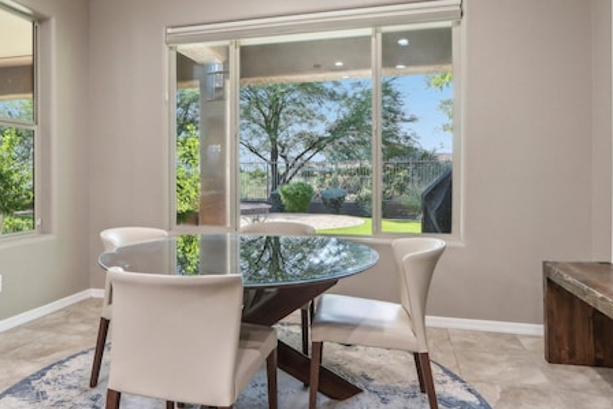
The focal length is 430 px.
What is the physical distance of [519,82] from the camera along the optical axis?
2973mm

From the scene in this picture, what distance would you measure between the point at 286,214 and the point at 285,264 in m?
1.82

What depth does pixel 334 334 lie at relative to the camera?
74.1 inches

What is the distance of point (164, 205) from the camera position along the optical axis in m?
3.62

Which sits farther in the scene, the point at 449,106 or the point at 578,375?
the point at 449,106

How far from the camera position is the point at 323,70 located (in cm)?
343

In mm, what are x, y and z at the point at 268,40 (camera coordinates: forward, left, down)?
(3459, 315, -1358)

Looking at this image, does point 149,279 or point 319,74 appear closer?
point 149,279

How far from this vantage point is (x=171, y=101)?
3601 mm

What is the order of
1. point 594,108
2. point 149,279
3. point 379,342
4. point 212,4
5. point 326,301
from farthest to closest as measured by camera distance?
point 212,4 > point 594,108 > point 326,301 > point 379,342 > point 149,279

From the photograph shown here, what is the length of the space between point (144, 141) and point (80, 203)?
0.78 meters

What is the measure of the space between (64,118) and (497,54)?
11.0ft

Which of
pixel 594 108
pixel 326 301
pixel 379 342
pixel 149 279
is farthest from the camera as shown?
pixel 594 108

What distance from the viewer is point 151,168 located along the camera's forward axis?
11.8ft

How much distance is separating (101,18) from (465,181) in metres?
3.31

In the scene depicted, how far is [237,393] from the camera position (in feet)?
4.68

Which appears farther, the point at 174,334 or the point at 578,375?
the point at 578,375

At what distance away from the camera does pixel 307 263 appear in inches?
71.8

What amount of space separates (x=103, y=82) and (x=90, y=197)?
1.02 meters

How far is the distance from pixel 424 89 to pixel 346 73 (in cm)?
61

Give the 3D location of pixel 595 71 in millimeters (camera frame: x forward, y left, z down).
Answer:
(2842, -1857, -862)

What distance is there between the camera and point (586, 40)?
2870 mm

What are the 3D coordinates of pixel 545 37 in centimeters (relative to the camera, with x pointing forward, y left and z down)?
(292, -159, -112)
